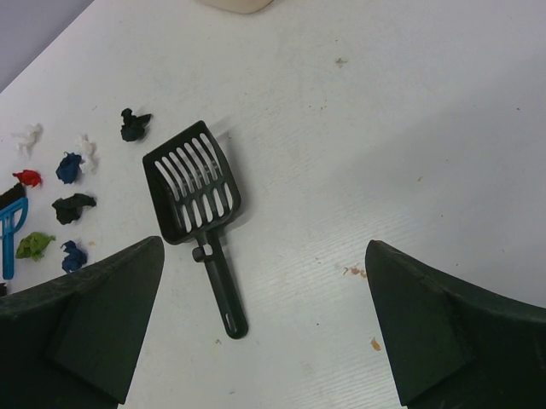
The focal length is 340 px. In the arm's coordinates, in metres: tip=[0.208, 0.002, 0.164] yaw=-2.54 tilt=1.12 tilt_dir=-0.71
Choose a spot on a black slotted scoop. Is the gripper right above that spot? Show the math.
Black slotted scoop: pixel (196, 198)
Going straight down, the gripper lands at: (355, 256)
Error right in the image: about -0.179 m
Error up in the image: about 0.068 m
Image right, in the arm's axes = (cos(yaw), sin(yaw)) = (cos(-2.54), sin(-2.54)) = (-0.824, -0.566)
Image up, in the arm's axes = (-sin(yaw), cos(yaw)) = (0.566, -0.824)
Move = error right * image right + error up * image up = -0.179 * (-0.824, -0.566) + 0.068 * (0.566, -0.824) = (0.186, 0.045) m
Target = tip + move = (0.208, 0.002) + (0.186, 0.045) = (0.394, 0.047) m
Distance to move = sqrt(0.186^2 + 0.045^2) = 0.191 m
Lined up (within 0.02 m)? 0.191 >= 0.02, so no
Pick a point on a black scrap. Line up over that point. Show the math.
Black scrap: pixel (133, 128)
Going straight down, the gripper lands at: (355, 256)
Error right in the image: about -0.276 m
Error up in the image: about 0.168 m
Image right, in the arm's axes = (cos(yaw), sin(yaw)) = (cos(-2.54), sin(-2.54)) = (-0.824, -0.566)
Image up, in the arm's axes = (-sin(yaw), cos(yaw)) = (0.566, -0.824)
Move = error right * image right + error up * image up = -0.276 * (-0.824, -0.566) + 0.168 * (0.566, -0.824) = (0.323, 0.018) m
Target = tip + move = (0.208, 0.002) + (0.323, 0.018) = (0.531, 0.020) m
Distance to move = sqrt(0.323^2 + 0.018^2) = 0.324 m
Lined up before moving (within 0.02 m)? 0.324 >= 0.02, so no
